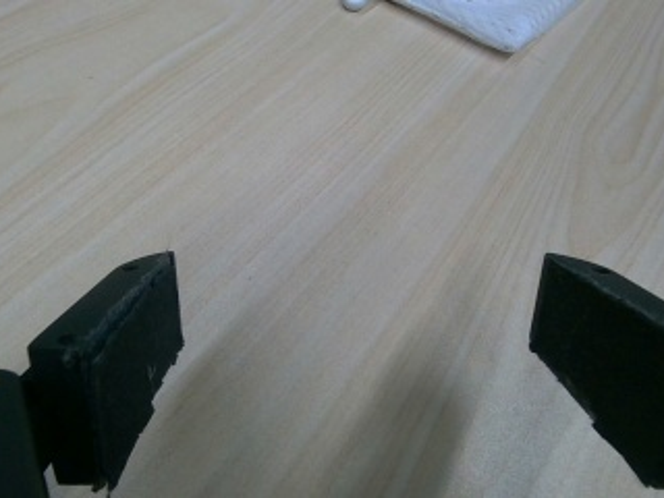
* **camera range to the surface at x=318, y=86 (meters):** 0.170
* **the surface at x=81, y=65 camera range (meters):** 0.160
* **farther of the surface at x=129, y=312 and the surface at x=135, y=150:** surface at x=135, y=150
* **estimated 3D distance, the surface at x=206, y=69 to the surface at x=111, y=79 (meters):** 0.034
